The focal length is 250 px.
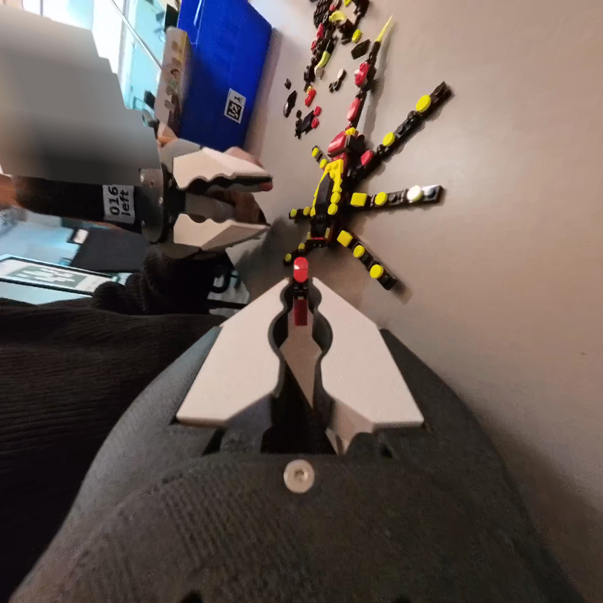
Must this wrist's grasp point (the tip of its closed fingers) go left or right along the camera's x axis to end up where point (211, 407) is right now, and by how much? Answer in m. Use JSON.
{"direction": "left", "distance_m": 0.024}

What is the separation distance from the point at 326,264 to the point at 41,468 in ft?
0.81

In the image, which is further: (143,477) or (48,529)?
(48,529)

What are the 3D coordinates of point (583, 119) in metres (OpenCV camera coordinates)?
(0.103, -0.066, 0.092)

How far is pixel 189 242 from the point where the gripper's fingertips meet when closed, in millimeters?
115

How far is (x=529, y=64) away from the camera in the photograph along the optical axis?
4.28 inches

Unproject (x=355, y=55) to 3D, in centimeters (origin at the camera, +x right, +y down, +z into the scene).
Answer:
(4.5, -20.4, 21.0)

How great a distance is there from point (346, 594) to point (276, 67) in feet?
1.70

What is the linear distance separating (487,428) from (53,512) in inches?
10.13

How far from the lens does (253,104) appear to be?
451mm

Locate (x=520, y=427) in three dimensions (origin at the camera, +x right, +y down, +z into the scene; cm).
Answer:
(8.2, 4.7, 9.5)

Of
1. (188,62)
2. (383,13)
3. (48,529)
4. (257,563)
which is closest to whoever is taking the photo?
(257,563)

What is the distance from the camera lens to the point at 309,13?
11.94 inches

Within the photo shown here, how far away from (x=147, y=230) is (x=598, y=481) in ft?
1.04

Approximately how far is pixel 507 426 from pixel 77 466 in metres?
0.26

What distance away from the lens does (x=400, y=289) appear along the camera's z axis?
14.7cm

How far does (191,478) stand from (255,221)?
0.26 meters

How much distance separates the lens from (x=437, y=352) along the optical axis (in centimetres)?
12.5

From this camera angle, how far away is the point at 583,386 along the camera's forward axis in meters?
0.08

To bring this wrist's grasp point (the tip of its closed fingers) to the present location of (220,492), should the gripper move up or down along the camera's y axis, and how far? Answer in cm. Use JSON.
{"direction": "down", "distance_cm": 5.0}

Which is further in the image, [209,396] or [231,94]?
[231,94]

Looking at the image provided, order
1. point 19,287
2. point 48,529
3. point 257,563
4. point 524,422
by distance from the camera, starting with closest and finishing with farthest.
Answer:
point 257,563
point 524,422
point 48,529
point 19,287

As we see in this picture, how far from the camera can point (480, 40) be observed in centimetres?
12.8

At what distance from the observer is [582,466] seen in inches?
3.19

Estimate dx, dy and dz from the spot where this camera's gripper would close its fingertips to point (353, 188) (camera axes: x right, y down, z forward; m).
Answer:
(0.040, -0.072, 0.041)

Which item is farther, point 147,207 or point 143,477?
point 147,207

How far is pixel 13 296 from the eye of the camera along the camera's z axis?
0.65 metres
